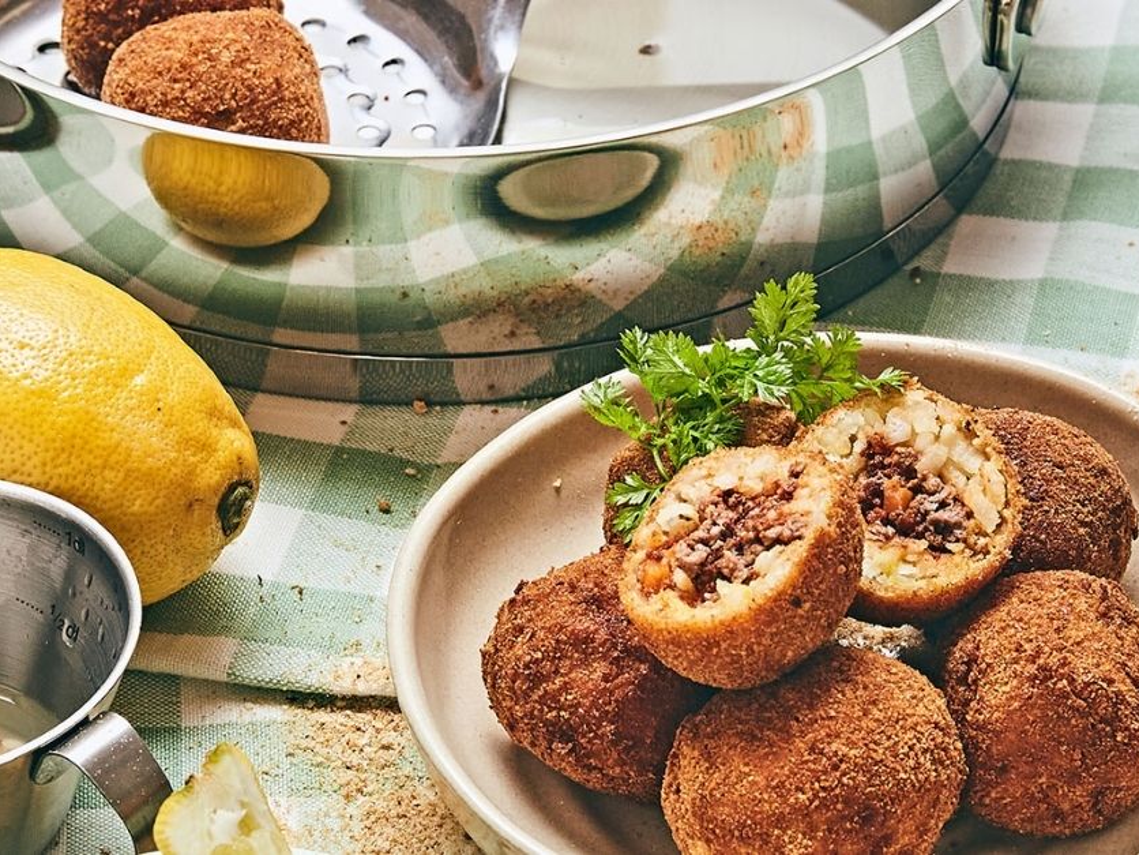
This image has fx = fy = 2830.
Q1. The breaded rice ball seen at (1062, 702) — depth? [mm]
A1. 522 mm

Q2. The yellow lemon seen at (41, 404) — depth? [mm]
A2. 559 mm

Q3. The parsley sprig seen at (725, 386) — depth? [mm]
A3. 568 mm

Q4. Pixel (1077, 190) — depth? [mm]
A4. 734 mm

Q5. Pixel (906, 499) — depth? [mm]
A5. 551 mm

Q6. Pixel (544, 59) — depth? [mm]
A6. 752 mm

